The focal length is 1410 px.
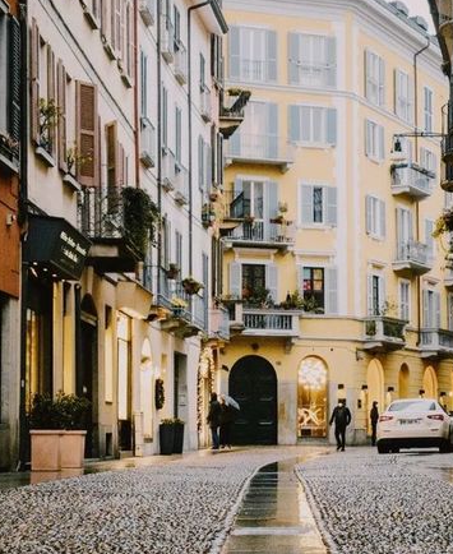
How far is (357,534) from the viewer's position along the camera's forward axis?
30.7ft

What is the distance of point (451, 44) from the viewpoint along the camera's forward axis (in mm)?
36629

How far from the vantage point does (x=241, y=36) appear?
2440 inches

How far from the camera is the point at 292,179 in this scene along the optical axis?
6204 cm

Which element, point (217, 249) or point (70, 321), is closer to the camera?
point (70, 321)

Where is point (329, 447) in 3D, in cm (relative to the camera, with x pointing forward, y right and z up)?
(5436, 401, -661)

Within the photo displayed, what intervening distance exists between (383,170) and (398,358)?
880 cm

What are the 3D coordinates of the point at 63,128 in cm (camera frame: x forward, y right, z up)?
(2529, -290, 263)

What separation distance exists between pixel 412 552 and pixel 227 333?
47.6 meters

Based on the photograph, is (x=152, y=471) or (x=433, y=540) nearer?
(x=433, y=540)

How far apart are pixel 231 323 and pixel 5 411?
37674 mm

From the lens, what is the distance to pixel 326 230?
62323 mm

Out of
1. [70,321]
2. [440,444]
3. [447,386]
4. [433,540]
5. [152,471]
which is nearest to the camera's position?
[433,540]

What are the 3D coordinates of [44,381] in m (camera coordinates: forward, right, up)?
(23.54, -3.04, -1.73)

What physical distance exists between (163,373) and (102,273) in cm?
1201

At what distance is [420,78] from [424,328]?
1233cm

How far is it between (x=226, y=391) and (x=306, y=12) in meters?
17.1

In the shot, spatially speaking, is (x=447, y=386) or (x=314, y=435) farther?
(x=447, y=386)

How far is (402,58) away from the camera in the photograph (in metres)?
67.9

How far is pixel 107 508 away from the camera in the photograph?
11.7 m

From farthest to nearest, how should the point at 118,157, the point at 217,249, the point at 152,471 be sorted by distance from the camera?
1. the point at 217,249
2. the point at 118,157
3. the point at 152,471

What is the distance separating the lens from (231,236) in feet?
200

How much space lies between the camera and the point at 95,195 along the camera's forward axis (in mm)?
27794
